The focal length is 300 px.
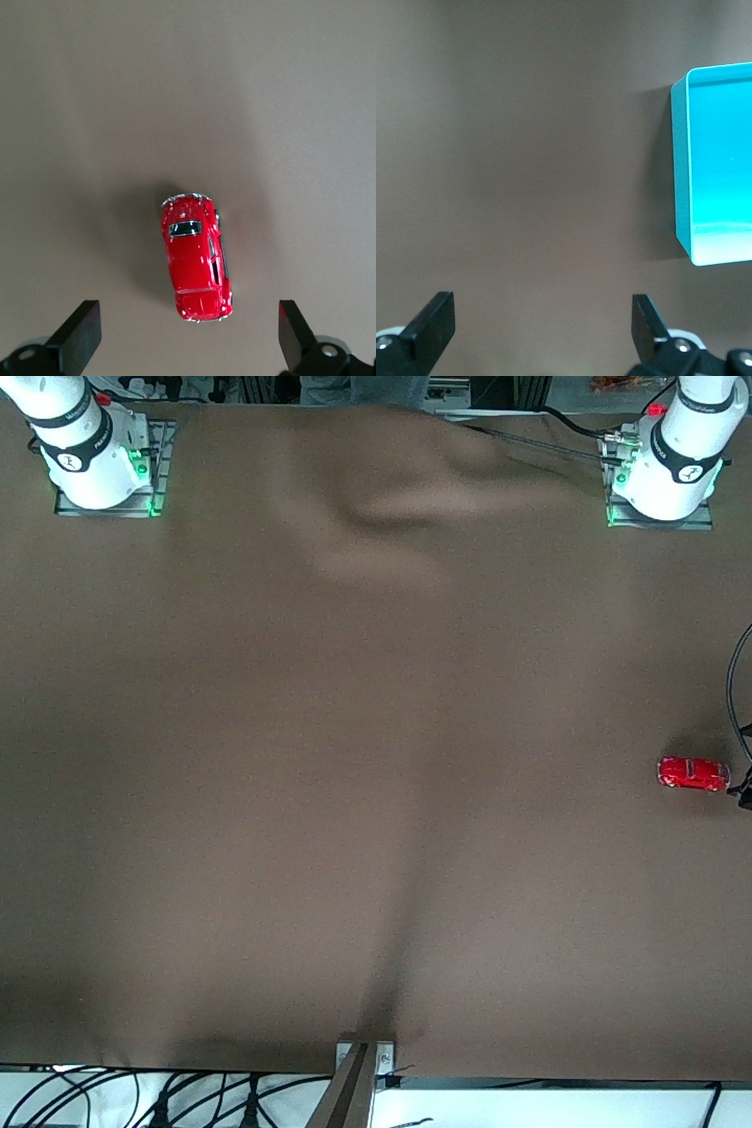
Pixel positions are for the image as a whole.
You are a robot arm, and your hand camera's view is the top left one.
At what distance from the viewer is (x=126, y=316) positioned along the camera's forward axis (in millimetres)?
286

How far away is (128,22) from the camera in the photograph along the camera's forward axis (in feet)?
0.788

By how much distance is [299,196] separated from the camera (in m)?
0.238

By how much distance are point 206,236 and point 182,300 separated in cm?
5.8

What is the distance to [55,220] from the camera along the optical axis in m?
0.282

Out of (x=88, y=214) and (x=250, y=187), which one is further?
(x=88, y=214)

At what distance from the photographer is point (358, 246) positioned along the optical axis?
23.5 centimetres

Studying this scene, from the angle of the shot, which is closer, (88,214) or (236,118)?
(236,118)

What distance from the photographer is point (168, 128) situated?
0.249 meters

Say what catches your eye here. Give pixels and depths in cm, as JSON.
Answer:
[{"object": "toy", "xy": [195, 257], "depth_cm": 23.0}]

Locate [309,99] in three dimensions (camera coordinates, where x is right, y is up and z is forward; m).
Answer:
(0.092, 0.067, 0.224)

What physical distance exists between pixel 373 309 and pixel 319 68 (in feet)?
0.657

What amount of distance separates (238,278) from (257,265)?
21mm

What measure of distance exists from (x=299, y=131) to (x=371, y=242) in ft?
0.351

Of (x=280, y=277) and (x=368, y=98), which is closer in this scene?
(x=368, y=98)

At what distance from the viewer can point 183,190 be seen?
256mm

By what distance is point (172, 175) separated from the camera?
0.255 metres

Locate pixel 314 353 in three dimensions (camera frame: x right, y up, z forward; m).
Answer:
(0.043, -0.057, 0.099)
